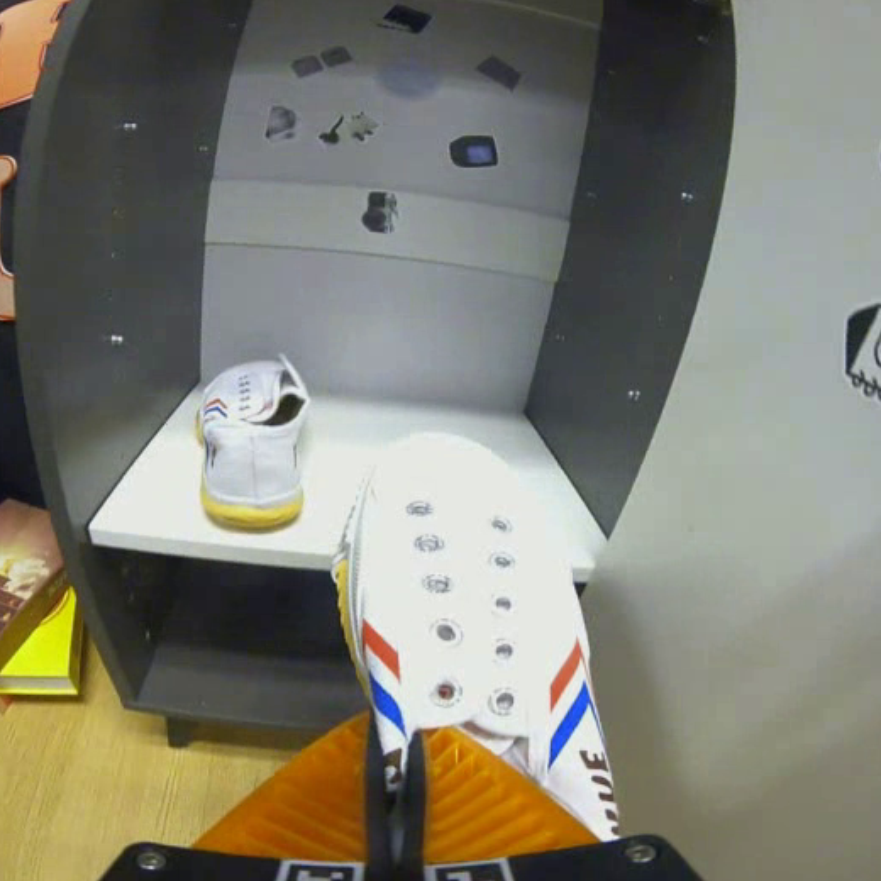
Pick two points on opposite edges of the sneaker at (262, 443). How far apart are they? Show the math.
True size ≈ 5.3 cm
Opposite edges: (202, 443), (297, 443)
Apparent size = 297 − 202 = 95 px
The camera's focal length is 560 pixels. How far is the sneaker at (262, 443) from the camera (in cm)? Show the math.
Depth = focal length × true size / apparent size = 560 × 5.3 / 95 = 31.2 cm
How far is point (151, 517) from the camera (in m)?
0.303
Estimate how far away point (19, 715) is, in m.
0.417
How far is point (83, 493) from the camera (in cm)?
27.8
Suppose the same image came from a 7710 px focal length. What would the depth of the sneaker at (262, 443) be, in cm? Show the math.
Depth = focal length × true size / apparent size = 7710 × 5.3 / 95 = 430.1 cm
